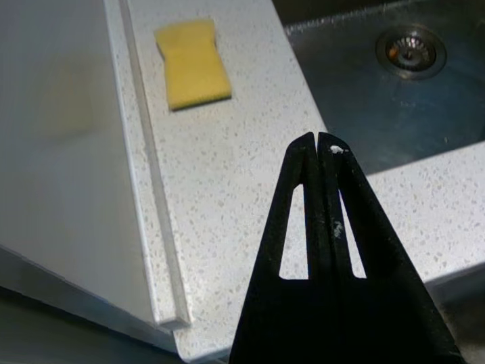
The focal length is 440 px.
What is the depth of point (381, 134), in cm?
64.5
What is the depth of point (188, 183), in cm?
37.8
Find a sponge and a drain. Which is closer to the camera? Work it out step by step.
Sponge: pixel (198, 85), depth ≈ 40.5 cm
Drain: pixel (408, 49), depth ≈ 72.3 cm
Depths: 40.5 < 72.3
Closer: sponge
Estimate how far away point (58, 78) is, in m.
0.23
